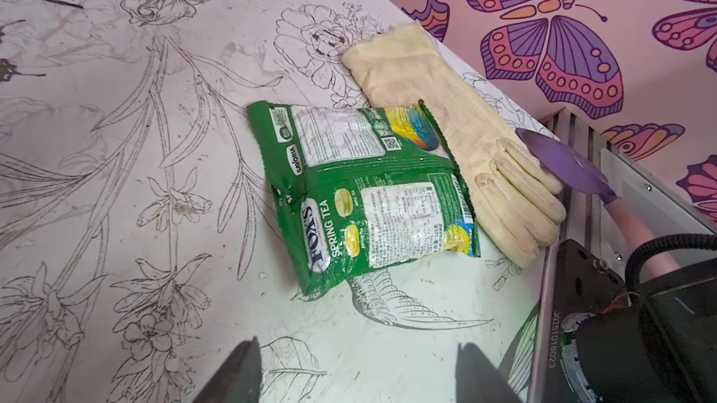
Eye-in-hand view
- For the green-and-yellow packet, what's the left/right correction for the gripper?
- Right 0.2 centimeters.
